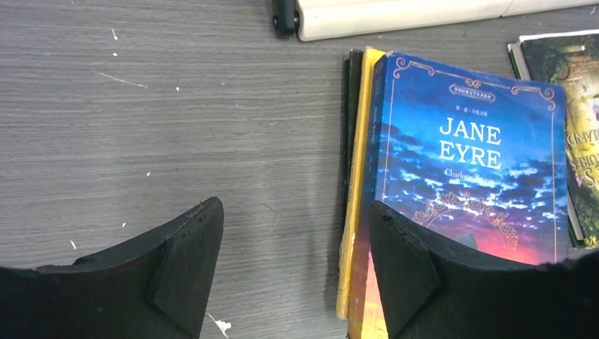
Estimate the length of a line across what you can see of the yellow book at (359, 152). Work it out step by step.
True size ≈ 21.2 cm
Edge pixels: (336, 315), (374, 49)
Apparent size = √((374 - 336)² + (315 - 49)²) = 269 px
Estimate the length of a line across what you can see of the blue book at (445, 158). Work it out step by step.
True size ≈ 15.5 cm
Edge pixels: (366, 158), (566, 158)
Apparent size = 566 - 366 = 200 px
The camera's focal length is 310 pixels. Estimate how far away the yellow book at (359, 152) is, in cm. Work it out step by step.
Depth = focal length × true size / apparent size = 310 × 21.2 / 269 = 24.4 cm
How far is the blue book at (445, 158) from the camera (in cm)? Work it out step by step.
Depth = focal length × true size / apparent size = 310 × 15.5 / 200 = 24.0 cm
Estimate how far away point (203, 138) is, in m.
0.245
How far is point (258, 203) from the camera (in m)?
0.245
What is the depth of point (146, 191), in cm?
23.0
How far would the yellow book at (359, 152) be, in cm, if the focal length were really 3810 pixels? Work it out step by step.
Depth = focal length × true size / apparent size = 3810 × 21.2 / 269 = 300.3 cm
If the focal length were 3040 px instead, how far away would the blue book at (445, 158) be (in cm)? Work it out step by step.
Depth = focal length × true size / apparent size = 3040 × 15.5 / 200 = 235.6 cm
